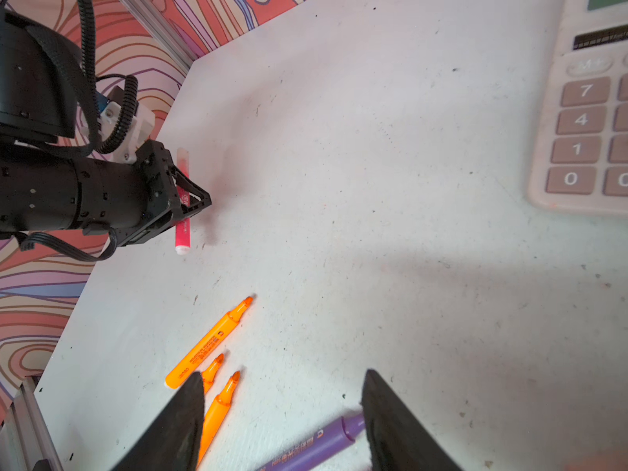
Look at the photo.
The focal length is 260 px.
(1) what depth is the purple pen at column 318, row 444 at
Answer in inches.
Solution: 6.7
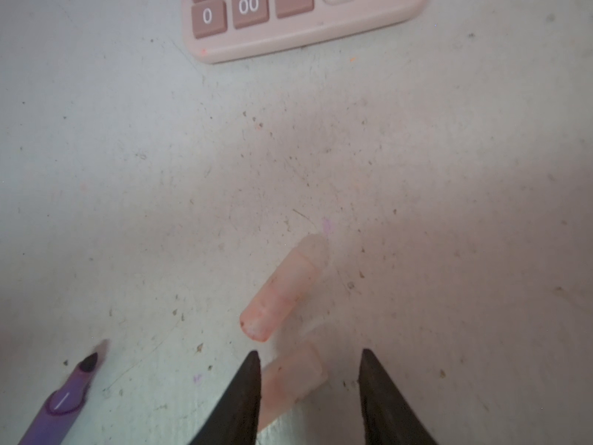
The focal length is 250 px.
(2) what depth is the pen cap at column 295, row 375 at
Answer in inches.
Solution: 4.2
